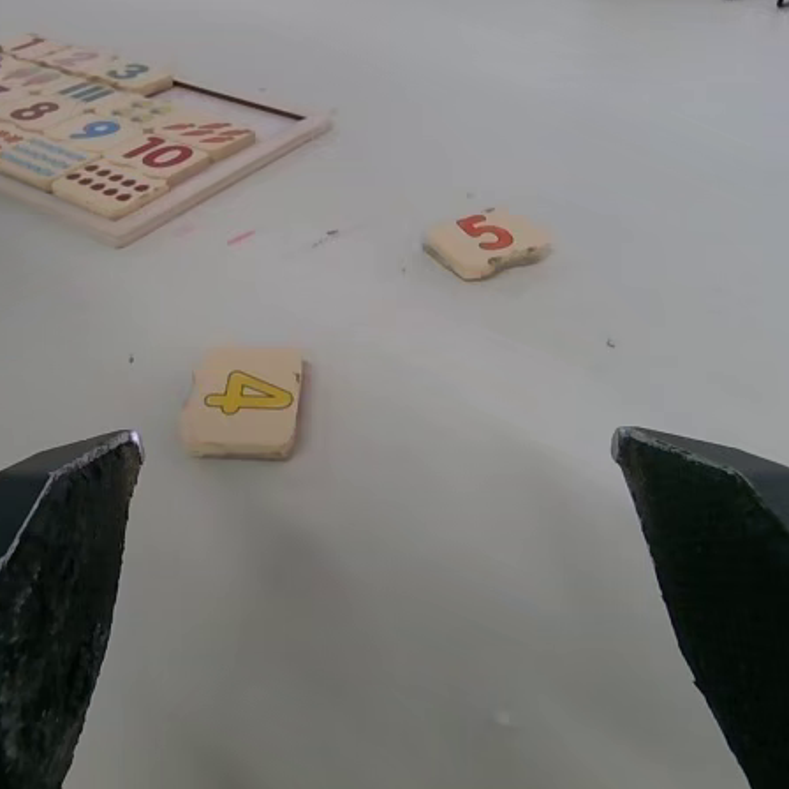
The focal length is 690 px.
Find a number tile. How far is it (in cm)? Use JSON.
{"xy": [243, 407], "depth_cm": 16.2}
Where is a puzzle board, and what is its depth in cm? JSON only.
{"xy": [16, 120], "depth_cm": 28.7}
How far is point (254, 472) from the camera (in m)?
0.153
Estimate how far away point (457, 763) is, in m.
0.106
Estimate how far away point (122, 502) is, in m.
0.095
